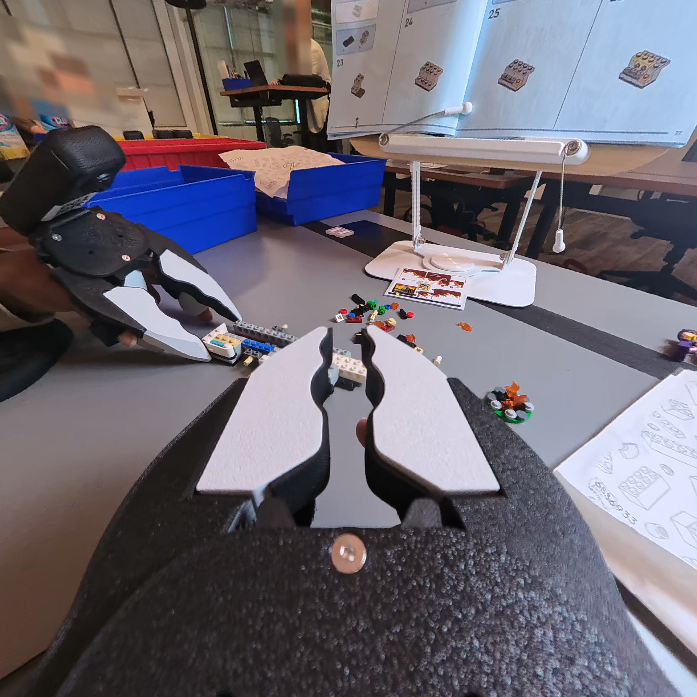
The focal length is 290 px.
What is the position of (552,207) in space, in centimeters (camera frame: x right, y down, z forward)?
(108.5, -75.1, 155.7)

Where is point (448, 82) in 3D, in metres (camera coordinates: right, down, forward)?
(0.101, -0.267, 0.294)

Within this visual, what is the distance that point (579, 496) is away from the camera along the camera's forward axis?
6.00 inches

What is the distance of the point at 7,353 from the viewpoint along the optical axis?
0.253 m

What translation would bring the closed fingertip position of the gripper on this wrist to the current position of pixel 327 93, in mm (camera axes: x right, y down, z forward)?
(-206, -2468, 2696)

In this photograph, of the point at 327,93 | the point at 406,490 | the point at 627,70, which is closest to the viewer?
the point at 406,490

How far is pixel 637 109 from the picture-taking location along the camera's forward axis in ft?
0.784

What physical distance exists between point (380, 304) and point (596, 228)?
392.0cm

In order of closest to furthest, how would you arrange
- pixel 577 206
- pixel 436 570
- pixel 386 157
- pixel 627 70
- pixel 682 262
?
pixel 436 570, pixel 627 70, pixel 386 157, pixel 577 206, pixel 682 262

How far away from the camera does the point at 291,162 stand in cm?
67.2

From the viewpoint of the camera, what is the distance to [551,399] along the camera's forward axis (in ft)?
0.779

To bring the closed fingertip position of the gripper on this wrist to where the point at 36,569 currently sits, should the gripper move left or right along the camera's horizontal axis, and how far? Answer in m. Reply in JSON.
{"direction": "left", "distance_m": 0.157}

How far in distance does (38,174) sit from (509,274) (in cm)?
48.3

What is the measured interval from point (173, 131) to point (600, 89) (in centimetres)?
103.9

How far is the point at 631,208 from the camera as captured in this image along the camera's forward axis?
1.253 meters

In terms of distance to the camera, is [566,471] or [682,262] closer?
[566,471]

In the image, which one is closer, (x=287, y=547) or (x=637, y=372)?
(x=287, y=547)

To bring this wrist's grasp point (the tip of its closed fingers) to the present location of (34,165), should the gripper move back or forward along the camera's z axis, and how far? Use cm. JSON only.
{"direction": "forward", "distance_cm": 3.5}

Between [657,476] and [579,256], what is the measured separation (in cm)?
302.0

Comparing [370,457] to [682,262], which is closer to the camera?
[370,457]

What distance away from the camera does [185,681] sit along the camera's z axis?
0.123 ft

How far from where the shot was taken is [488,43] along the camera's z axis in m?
0.279

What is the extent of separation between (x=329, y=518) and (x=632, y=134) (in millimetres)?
378

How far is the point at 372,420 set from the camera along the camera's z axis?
80mm

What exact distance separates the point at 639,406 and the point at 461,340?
0.462 feet

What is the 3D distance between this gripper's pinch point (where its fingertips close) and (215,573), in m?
0.109

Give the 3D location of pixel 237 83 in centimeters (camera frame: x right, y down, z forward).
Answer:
(-114.5, -273.5, 302.0)
